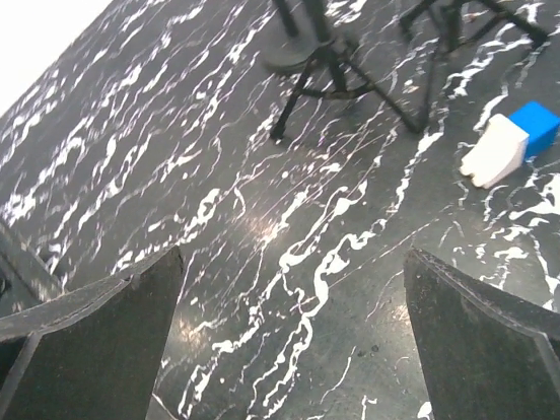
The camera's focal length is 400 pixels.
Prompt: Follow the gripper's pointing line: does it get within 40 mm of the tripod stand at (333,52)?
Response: Nope

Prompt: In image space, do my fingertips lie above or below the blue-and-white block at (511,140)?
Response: Below

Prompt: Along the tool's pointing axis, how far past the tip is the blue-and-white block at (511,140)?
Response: ~171 mm

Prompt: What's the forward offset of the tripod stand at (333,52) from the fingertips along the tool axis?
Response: ~275 mm

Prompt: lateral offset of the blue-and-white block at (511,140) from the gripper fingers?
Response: Right by 181 mm

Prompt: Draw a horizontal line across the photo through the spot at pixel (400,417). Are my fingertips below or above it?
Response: Above

